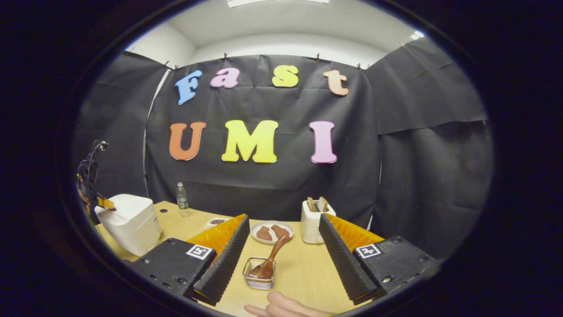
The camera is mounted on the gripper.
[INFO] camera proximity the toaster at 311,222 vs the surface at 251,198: toaster at 311,222
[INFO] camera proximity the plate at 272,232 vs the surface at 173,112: plate at 272,232
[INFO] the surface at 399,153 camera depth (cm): 68.1
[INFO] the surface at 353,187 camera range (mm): 862
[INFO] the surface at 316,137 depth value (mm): 883
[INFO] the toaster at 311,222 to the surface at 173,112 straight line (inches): 50.2
